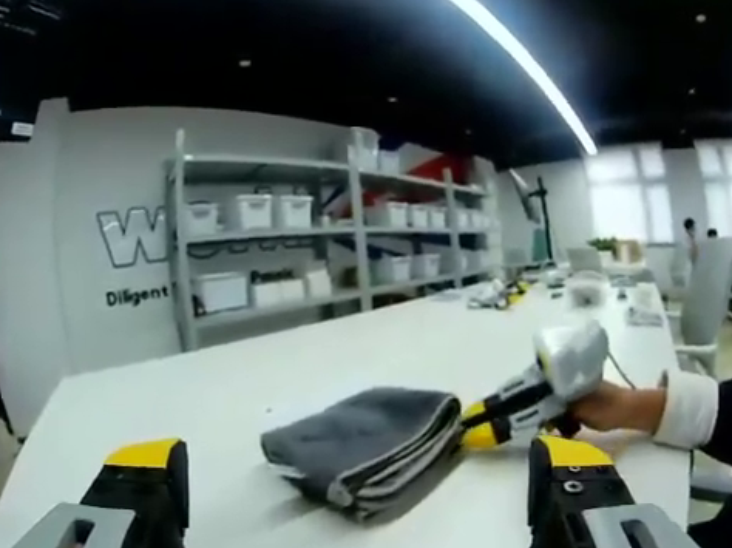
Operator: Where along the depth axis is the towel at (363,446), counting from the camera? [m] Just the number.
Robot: 0.301
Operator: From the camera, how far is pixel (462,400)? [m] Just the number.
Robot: 0.490
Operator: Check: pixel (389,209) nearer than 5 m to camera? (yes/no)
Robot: yes
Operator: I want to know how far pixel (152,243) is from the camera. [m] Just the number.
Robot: 2.240
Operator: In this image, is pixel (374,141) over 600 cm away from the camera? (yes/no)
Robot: no
